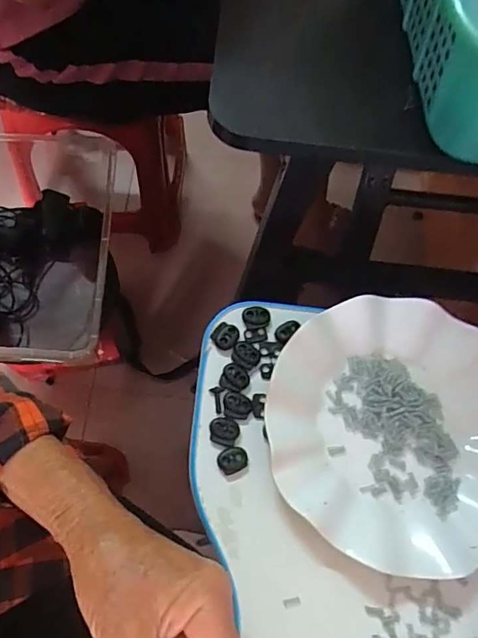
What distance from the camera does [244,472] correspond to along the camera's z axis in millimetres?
357

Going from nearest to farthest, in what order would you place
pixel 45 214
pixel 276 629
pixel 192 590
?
pixel 192 590 < pixel 276 629 < pixel 45 214

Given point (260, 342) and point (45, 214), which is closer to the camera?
point (260, 342)

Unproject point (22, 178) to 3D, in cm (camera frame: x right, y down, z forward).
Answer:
(-37.6, -24.3, 79.8)

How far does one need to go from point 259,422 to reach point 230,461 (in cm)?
3.6

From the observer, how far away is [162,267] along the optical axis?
1.14 m

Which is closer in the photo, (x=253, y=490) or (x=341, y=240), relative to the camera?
(x=253, y=490)

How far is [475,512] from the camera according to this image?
36.1 cm

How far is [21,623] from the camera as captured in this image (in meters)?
0.46

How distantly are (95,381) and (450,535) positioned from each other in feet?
2.60

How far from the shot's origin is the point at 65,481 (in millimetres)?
287

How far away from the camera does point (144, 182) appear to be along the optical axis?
0.90 metres

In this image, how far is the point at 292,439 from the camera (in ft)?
1.16

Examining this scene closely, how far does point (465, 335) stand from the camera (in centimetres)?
39.2

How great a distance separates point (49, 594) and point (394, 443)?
0.35 metres

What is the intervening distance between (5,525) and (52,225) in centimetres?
42.3

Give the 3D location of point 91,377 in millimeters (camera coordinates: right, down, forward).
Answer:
(-315, 121, 1008)

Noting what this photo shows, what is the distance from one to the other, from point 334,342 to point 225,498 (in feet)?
0.46

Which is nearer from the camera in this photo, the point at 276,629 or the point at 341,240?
the point at 276,629

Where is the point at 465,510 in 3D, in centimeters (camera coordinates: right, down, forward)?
(14.7, 12.7, 36.1)

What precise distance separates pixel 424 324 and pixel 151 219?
706 mm

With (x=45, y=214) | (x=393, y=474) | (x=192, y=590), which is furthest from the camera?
(x=45, y=214)

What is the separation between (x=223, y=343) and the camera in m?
0.38
